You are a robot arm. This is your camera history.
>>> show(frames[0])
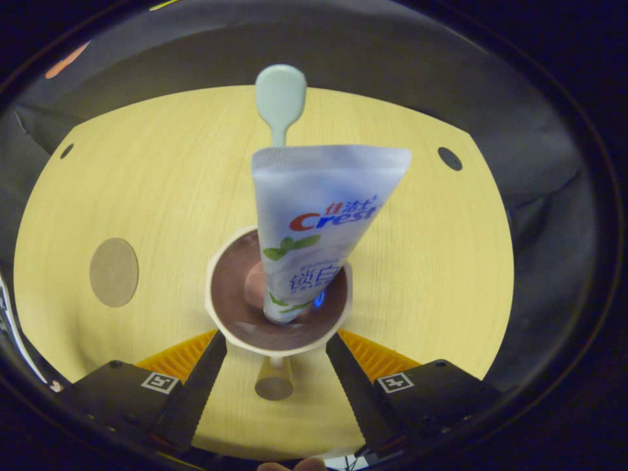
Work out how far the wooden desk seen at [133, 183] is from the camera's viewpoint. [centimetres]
19.2 centimetres
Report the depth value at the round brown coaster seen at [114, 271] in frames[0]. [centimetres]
15.6 centimetres
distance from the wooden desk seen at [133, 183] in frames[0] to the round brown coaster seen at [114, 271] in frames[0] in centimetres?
13.5 centimetres
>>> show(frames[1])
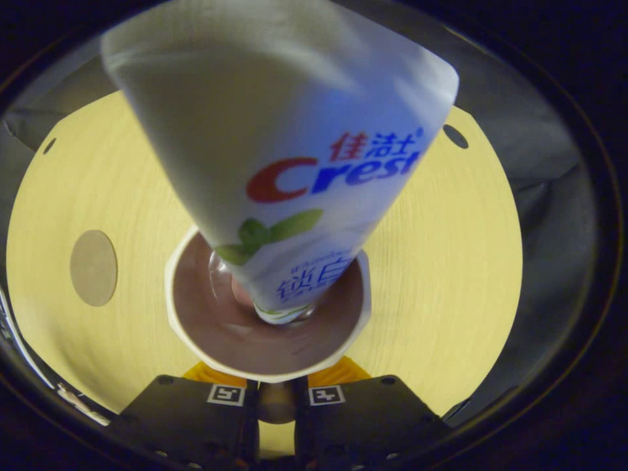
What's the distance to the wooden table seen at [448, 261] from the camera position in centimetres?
19.5 centimetres
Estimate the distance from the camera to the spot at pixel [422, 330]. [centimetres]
17.5 centimetres
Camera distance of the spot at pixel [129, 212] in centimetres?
14.5 centimetres
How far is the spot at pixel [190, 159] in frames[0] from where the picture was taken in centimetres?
21.4 centimetres
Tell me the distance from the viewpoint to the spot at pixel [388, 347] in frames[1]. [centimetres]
16.5 centimetres
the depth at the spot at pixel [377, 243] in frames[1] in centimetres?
18.3 centimetres
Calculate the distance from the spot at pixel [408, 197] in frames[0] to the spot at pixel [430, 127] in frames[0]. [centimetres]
23.0 centimetres
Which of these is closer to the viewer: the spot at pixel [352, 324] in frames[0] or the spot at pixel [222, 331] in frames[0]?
The spot at pixel [222, 331] in frames[0]
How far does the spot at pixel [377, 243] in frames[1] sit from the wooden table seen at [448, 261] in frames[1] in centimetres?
9.7 centimetres
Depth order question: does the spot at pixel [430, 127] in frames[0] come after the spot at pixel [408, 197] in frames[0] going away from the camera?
Yes
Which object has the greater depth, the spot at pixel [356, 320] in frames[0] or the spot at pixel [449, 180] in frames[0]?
The spot at pixel [449, 180] in frames[0]
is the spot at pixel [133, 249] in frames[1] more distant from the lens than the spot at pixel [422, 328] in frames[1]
No
